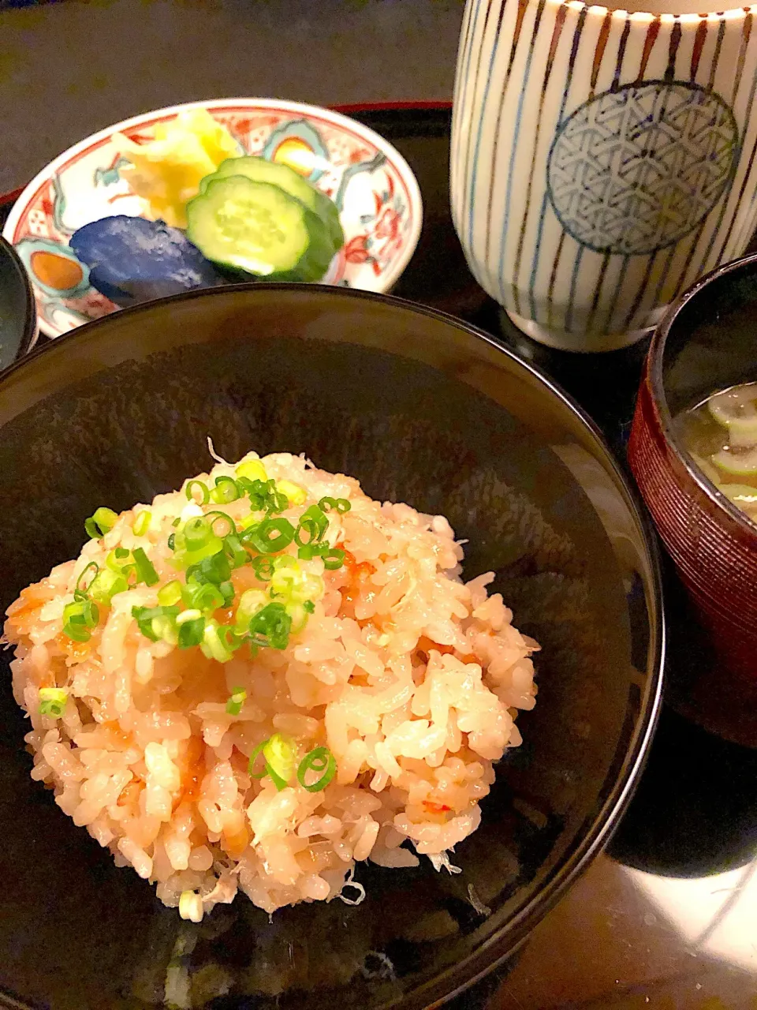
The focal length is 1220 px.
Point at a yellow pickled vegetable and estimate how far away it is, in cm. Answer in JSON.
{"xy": [176, 162], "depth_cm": 36.2}
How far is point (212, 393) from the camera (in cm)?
26.9
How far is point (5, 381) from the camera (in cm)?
25.0
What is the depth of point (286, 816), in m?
0.218
